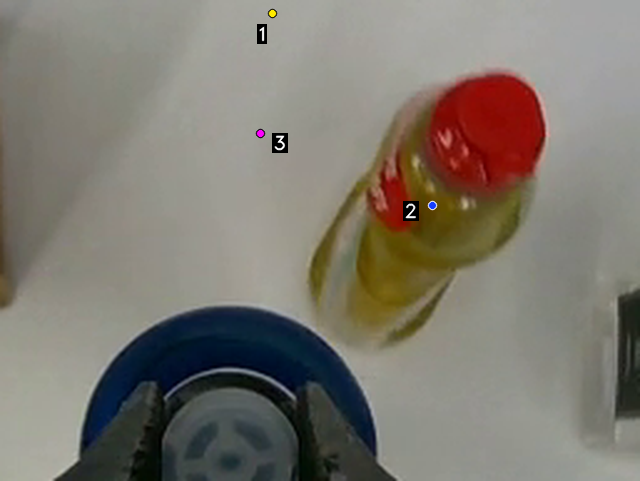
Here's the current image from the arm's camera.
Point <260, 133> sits 449mm from the camera.
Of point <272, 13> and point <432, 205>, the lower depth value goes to point <432, 205>.
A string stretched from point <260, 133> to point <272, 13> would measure 59mm.
